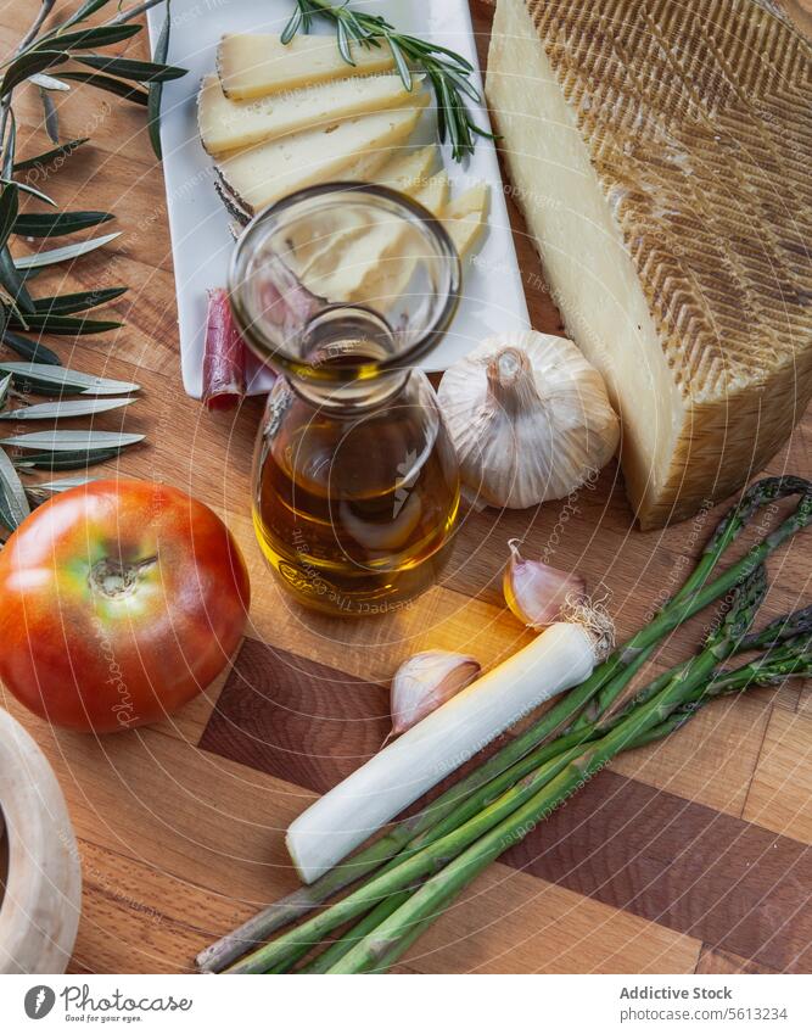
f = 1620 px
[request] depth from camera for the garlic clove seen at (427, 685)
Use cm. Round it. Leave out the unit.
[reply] 51
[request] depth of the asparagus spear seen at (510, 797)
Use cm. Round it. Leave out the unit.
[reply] 50
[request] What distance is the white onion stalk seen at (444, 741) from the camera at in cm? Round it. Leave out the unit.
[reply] 50
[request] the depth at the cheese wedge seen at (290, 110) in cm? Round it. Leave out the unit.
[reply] 56
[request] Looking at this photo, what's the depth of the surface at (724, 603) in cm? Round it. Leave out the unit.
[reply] 53
